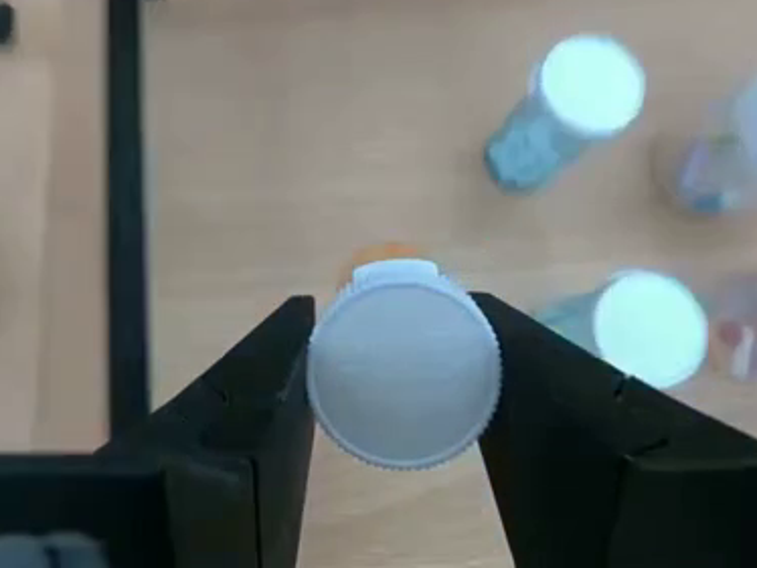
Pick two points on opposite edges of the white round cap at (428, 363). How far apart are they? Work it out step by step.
Actual span ≈ 2.5 cm
Edges: (308, 363), (498, 363)
Apparent span = 498 - 308 = 190 px
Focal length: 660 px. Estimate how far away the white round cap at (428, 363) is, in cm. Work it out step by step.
Depth = focal length × actual span / apparent span = 660 × 2.5 / 190 = 8.7 cm
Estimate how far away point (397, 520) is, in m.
0.193
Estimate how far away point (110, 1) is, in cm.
19.8
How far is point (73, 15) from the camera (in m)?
0.387
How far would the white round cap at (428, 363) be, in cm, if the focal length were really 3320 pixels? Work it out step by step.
Depth = focal length × actual span / apparent span = 3320 × 2.5 / 190 = 43.7 cm
